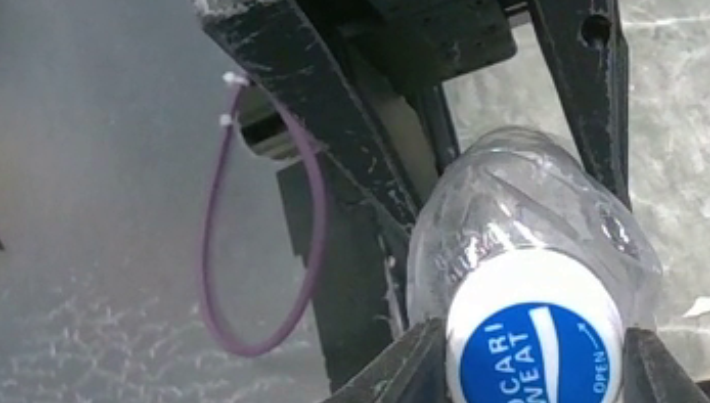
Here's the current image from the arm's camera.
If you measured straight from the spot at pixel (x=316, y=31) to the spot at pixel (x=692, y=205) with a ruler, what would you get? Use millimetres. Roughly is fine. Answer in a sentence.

That's roughly 357mm.

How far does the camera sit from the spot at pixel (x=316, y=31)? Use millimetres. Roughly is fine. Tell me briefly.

Roughly 209mm from the viewpoint.

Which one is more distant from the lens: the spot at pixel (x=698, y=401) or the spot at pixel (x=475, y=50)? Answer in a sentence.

I think the spot at pixel (x=475, y=50).

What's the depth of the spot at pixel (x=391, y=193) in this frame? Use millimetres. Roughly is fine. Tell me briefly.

Looks like 239mm.

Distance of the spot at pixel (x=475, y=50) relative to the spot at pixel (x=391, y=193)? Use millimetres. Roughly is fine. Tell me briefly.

Around 58mm.

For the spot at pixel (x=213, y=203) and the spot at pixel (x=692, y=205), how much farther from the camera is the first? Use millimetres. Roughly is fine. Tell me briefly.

About 164mm.

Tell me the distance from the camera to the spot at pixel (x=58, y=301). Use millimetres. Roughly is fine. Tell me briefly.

704mm.

